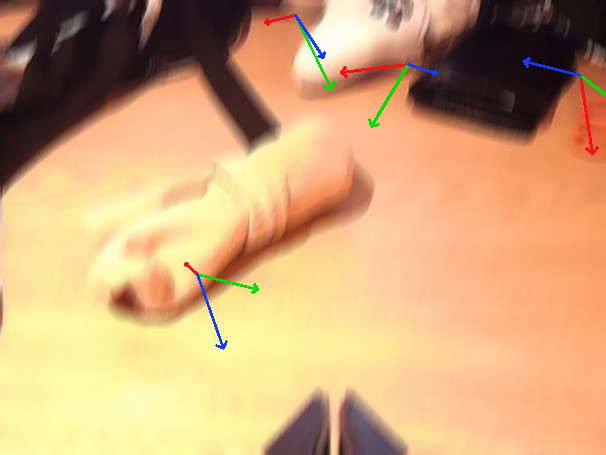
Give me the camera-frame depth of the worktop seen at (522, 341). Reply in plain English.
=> Measured from the camera, the worktop seen at (522, 341) is 361 mm away.
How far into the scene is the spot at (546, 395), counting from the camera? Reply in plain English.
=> From the viewpoint of this photo, the spot at (546, 395) is 337 mm away.
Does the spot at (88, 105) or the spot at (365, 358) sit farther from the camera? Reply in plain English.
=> Of the spot at (88, 105) and the spot at (365, 358), the camera is farther from the spot at (88, 105).
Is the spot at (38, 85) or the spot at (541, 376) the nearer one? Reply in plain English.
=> Comparing how far the spot at (38, 85) and the spot at (541, 376) are from the camera, the nearer is the spot at (541, 376).
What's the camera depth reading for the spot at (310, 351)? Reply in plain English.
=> The range from the camera to the spot at (310, 351) is 363 mm.
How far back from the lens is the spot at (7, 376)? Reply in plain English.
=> The depth at the spot at (7, 376) is 362 mm.
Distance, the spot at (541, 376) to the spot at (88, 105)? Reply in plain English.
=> The Euclidean distance from the spot at (541, 376) to the spot at (88, 105) measures 367 mm.
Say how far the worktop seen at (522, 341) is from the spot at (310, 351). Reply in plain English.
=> The spot at (310, 351) lies at a distance from the worktop seen at (522, 341) of about 105 mm.
